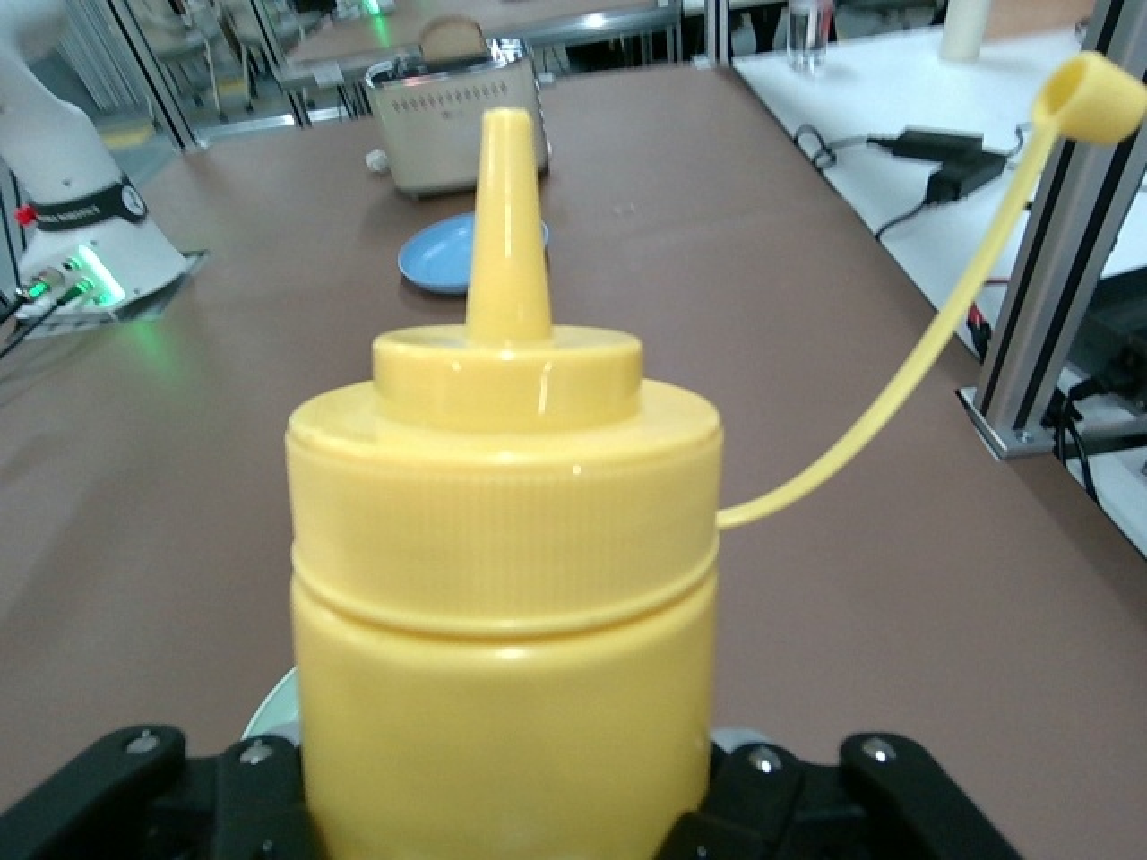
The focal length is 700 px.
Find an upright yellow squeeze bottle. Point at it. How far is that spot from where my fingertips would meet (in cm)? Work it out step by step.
Where the fingertips would meet: at (532, 685), depth ≈ 16.4 cm
Upright yellow squeeze bottle: at (506, 590), depth ≈ 7.8 cm
Forward = object depth − fingertip depth = 7.8 − 16.4 = -8.6 cm
Right of the fingertips ≈ 0.3 cm
Down from the fingertips ≈ -4.2 cm
Distance = √(forward² + right² + down²) = √((-8.6)² + 0.3² + (-4.2)²) = 9.6 cm
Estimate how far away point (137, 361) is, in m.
0.848
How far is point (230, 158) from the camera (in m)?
1.430
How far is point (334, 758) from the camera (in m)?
0.091
